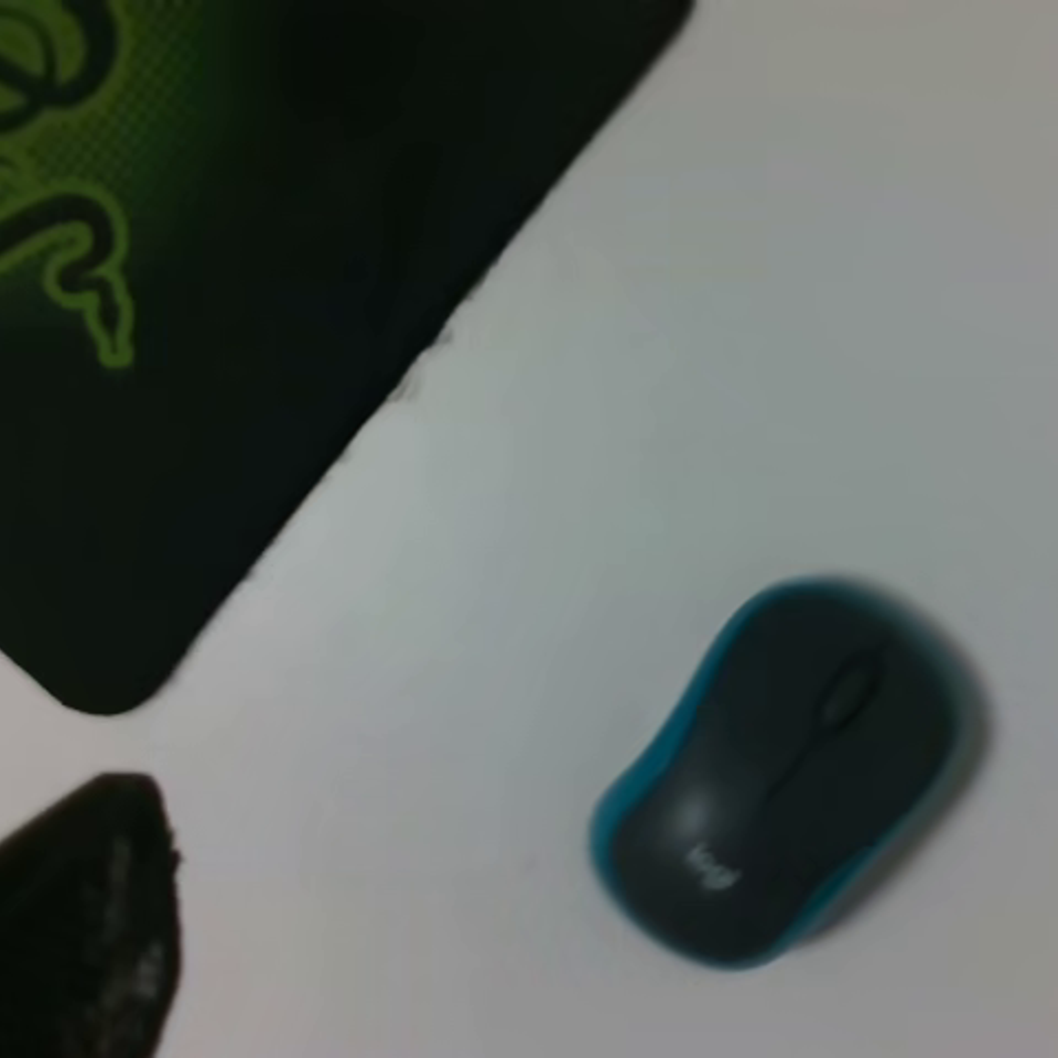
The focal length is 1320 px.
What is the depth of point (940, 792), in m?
0.32
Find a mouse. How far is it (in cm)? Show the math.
Pixel: (814, 743)
Endpoints: (670, 946), (909, 610)
Size in pixels = sqrt((909 - 670)^2 + (946 - 610)^2) = 412 px
Actual size ≈ 9.6 cm
Distance from the camera = focal length * actual size / size in pixels = 1320 * 9.6 / 412 = 30.8 cm
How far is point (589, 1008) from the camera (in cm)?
34.2
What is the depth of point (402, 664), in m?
0.34
